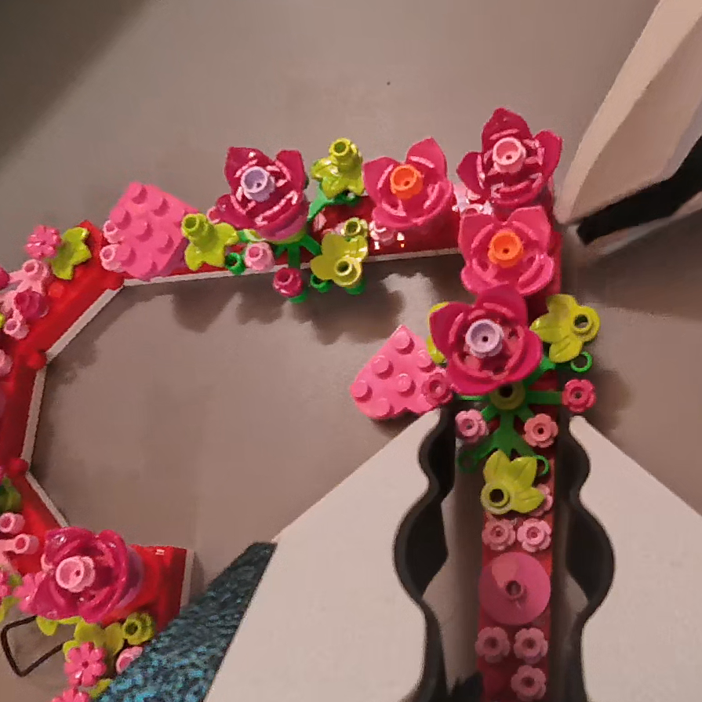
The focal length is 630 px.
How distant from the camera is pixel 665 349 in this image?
0.145 m

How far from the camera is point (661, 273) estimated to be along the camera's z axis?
0.503 feet

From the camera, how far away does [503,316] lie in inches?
5.10

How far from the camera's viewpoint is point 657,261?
15.5cm

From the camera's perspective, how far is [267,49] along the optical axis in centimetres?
23.3

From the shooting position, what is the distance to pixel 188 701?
71mm

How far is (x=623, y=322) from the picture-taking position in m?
0.152

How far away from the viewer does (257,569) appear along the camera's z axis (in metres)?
0.091

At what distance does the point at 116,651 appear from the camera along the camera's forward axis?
159mm
